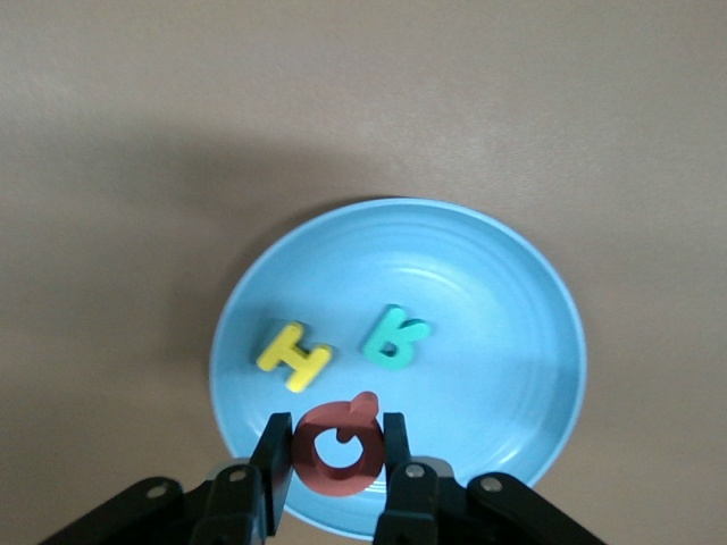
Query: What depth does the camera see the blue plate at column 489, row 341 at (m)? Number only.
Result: 0.248
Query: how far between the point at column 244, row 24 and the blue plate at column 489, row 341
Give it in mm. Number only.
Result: 208
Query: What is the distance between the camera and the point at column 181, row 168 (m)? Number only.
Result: 0.225
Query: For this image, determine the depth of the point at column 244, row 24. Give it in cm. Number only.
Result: 21.1
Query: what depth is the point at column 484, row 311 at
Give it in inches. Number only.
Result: 9.6
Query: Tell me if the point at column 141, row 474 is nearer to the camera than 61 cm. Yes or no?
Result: Yes
